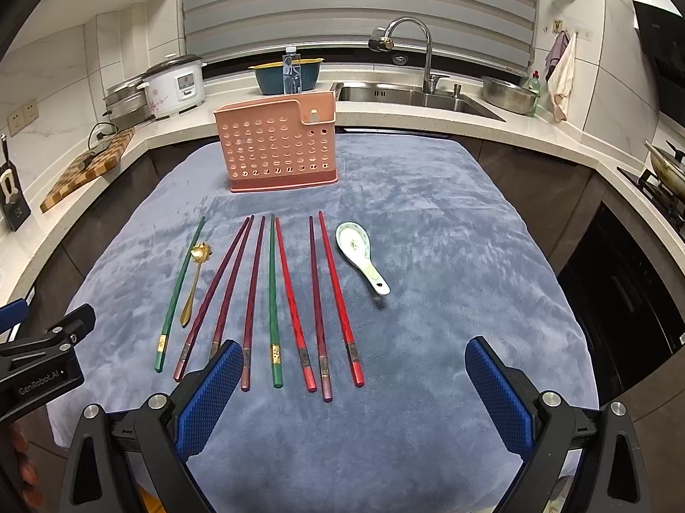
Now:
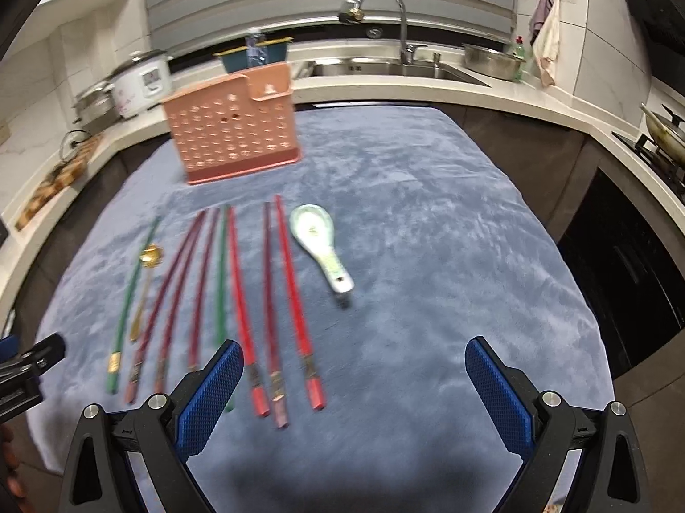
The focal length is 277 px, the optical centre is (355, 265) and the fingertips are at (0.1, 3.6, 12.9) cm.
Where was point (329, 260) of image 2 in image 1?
[369, 269]
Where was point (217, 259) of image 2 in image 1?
[266, 261]
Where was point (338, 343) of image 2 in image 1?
[375, 336]
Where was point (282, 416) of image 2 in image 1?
[327, 392]
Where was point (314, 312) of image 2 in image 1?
[356, 311]
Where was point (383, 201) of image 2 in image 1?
[411, 225]
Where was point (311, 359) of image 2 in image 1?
[353, 347]
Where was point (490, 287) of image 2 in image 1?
[495, 301]
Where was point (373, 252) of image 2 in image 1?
[403, 266]
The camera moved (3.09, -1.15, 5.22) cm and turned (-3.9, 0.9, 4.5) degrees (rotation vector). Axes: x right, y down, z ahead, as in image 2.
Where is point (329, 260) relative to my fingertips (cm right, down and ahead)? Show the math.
In image 1: (369, 269)
Lens distortion: small
Corrected for the turn = (369, 269) rotated by (3.9, -0.9, -4.5) degrees = (364, 249)
Parallax in x = 364 − 329 = 35 px
Pixels from centre = 364 − 355 = 9 px
Depth = (focal length × move right − pixels from centre × move ahead) / parallax = (277 × 3.09 − 9 × 5.22) / 35 = (855.93 − 46.98) / 35 = 808.95 / 35 = 23.1 cm
Right of the camera = (x − centre x) × depth / focal length = (329 − 355) × 23.1 / 277 = -2.2 cm
Down from the camera = (y − centre y) × depth / focal length = (260 − 265) × 23.1 / 277 = -0.4 cm
From the fingertips = (right, down, depth) − fingertips = (-2.2, -0.4, 23.1) − (0.1, 3.6, 12.9) = (-2.3, -4.0, 10.2) cm
If I closed now, would that point be between the fingertips? no
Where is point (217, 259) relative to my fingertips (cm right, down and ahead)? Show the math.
In image 1: (266, 261)
Lens distortion: too large to triangulate
Estimated depth ≈ 25.4 cm
Right of the camera ≈ -13.9 cm
Down from the camera ≈ -0.7 cm
From the fingertips = (right, down, depth) − fingertips = (-13.9, -0.7, 25.4) − (0.1, 3.6, 12.9) = (-14.0, -4.3, 12.5) cm
If I closed now, would that point be between the fingertips? no
